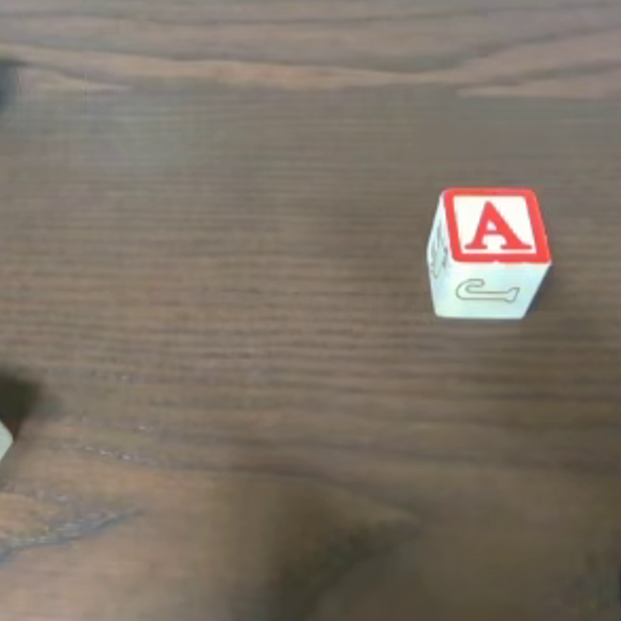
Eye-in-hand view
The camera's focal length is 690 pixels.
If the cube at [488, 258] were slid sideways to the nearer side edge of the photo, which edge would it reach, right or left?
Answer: Right
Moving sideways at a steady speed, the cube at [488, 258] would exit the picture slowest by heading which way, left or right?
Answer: Left
